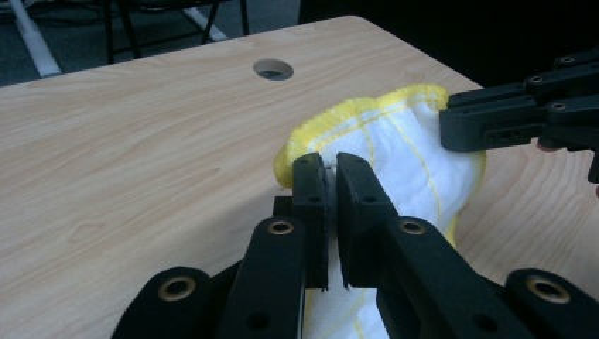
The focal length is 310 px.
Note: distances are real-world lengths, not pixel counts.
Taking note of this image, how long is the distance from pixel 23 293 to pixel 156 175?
105 mm

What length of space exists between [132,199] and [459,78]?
441 millimetres

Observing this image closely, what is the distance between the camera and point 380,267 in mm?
78

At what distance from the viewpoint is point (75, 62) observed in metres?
1.304

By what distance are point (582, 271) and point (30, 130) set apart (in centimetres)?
47.0

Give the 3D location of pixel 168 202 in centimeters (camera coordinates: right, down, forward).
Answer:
(-9.8, 2.5, 23.0)

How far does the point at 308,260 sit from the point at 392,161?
6.9 centimetres

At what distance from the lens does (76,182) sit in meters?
0.228

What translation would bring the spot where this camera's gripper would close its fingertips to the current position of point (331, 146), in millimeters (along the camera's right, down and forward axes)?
(2, -16, 1)

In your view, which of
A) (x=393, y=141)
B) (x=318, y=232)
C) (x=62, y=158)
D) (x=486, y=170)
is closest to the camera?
(x=318, y=232)

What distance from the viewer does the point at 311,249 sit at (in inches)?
3.12

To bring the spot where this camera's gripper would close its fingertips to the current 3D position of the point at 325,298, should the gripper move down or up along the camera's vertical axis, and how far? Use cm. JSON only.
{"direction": "down", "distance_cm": 3.6}

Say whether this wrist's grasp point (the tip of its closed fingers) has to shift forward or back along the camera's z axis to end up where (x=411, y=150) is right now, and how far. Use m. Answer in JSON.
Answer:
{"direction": "forward", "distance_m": 0.034}

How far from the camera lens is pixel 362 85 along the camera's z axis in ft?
1.260

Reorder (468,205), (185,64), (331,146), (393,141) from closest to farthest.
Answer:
1. (331,146)
2. (393,141)
3. (468,205)
4. (185,64)

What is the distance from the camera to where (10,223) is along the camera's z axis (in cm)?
20.0

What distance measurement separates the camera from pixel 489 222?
268 mm

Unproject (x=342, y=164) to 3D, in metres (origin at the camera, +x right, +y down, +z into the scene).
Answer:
(0.014, -0.002, 0.098)

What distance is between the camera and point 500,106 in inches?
5.65

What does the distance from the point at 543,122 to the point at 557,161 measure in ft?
0.898

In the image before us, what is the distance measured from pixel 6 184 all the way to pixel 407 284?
28.1 centimetres

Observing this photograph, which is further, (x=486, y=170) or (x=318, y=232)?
(x=486, y=170)

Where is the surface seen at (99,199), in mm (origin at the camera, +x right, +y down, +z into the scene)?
(-146, 22, 222)

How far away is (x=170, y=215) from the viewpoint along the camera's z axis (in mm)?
223

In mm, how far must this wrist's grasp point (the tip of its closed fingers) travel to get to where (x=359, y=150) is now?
22

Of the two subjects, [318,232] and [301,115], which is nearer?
[318,232]
